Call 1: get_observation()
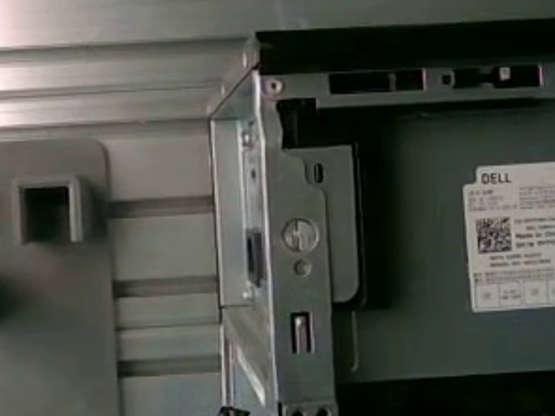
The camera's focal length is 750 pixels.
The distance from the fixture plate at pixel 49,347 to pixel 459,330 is 21.0 cm.
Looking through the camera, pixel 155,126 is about 37.0 cm away.
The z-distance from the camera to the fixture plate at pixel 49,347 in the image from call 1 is 35.8 cm.
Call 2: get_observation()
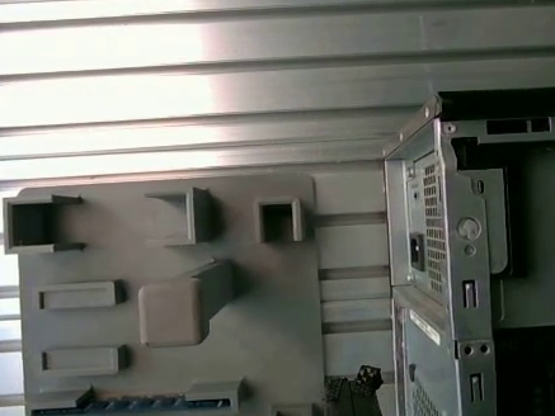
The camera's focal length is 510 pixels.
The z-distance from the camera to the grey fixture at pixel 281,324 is 36.9 cm.
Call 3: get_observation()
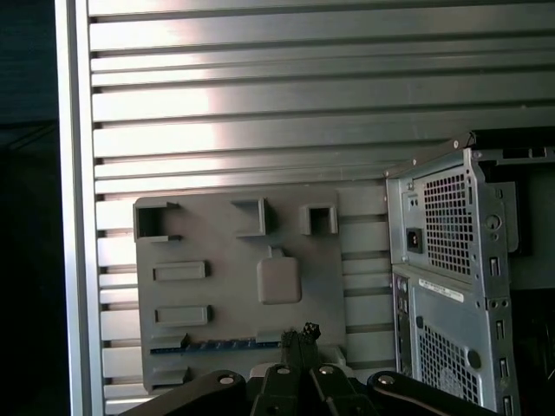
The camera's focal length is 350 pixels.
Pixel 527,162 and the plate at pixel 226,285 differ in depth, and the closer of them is pixel 527,162.
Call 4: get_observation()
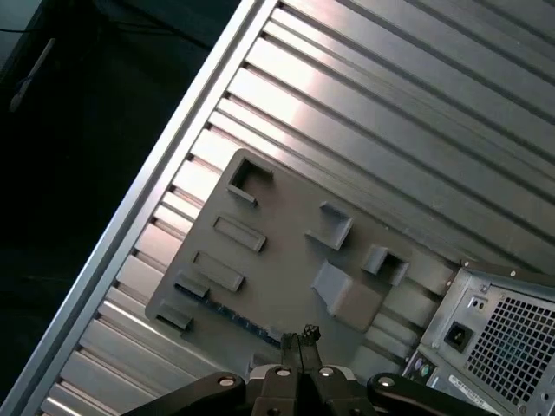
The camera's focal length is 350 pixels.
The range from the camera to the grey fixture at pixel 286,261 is 36.5 cm.
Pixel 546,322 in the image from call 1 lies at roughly 23.6 cm from the camera.
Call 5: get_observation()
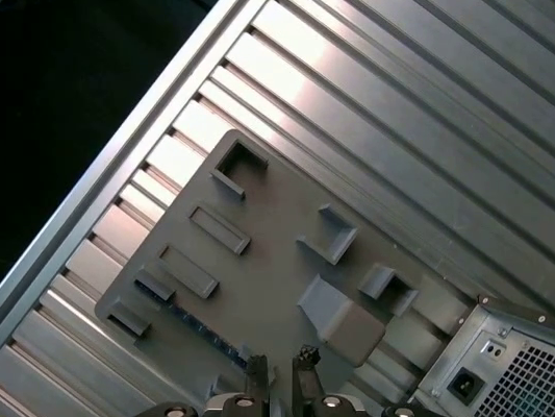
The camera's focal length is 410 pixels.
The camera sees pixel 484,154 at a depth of 38.7 cm.
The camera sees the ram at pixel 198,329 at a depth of 35.7 cm.
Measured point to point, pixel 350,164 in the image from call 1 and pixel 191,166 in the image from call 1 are 17.4 cm apart.
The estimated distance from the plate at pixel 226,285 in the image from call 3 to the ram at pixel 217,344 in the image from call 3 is 6.1 cm.
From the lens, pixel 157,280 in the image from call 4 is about 37.2 cm away.
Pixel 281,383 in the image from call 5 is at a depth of 36.1 cm.
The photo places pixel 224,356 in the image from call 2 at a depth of 37.1 cm.
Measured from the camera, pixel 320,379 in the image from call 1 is 21.1 cm away.
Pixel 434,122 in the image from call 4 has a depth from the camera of 37.6 cm.
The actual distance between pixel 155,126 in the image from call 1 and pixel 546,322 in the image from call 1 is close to 20.7 cm.
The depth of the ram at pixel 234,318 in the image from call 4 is 36.2 cm.
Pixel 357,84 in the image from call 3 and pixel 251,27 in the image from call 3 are 13.3 cm apart.
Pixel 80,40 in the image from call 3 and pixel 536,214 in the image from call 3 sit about 46.2 cm from each other.
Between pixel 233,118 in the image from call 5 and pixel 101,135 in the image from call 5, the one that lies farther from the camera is pixel 101,135 in the image from call 5.
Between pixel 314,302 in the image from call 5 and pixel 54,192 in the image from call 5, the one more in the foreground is pixel 314,302 in the image from call 5.
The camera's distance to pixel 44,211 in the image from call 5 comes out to 117.7 cm.
